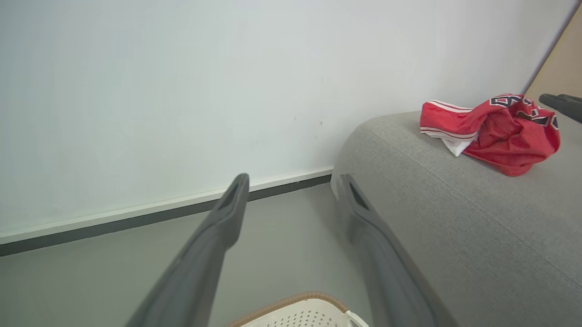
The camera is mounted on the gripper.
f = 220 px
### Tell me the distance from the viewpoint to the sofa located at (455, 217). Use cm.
36.6 centimetres

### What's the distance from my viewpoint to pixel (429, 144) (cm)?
44.7 centimetres

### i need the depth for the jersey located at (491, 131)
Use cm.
37.8 centimetres

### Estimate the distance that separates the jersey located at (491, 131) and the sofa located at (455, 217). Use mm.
169 millimetres

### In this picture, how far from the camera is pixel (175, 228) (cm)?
60.1 centimetres

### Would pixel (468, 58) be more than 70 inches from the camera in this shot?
nope

